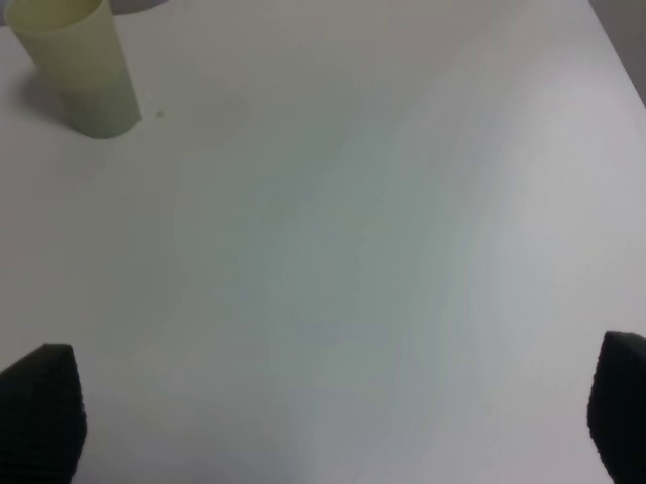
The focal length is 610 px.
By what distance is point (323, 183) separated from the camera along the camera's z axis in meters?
0.45

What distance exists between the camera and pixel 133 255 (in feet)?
1.39

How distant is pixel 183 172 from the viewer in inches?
18.54

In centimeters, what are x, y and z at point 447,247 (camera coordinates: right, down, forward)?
(8.4, 0.1, 40.4)

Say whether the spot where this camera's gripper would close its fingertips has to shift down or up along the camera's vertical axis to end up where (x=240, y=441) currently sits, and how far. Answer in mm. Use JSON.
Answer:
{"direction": "down", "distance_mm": 76}

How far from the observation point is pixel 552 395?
1.098 feet

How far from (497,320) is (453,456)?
0.292 ft

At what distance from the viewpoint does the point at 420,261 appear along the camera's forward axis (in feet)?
1.31

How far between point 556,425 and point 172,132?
358mm

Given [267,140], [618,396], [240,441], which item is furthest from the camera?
[267,140]

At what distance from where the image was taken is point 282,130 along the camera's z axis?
493 millimetres

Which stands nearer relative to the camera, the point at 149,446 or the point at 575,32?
the point at 149,446

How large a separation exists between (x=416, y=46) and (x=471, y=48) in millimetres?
48

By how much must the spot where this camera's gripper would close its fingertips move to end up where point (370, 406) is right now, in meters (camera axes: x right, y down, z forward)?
(0.023, 0.059, 0.219)

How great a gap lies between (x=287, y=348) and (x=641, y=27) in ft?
2.00

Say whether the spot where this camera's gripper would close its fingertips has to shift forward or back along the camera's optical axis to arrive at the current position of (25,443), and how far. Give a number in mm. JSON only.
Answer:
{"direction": "back", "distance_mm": 23}

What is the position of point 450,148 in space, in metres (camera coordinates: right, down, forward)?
(0.099, -0.074, 0.463)

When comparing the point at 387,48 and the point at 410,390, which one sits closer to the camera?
the point at 410,390

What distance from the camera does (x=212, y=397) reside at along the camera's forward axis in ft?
1.15

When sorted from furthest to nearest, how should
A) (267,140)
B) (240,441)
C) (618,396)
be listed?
(267,140) > (240,441) > (618,396)

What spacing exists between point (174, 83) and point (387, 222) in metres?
0.25

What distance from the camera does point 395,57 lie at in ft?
1.78

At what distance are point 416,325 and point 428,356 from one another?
2.2 cm

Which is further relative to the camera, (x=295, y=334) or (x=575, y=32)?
(x=575, y=32)

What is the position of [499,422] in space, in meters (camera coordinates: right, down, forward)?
(0.095, 0.095, 0.327)

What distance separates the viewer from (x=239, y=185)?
458 millimetres

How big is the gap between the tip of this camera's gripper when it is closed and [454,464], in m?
0.22
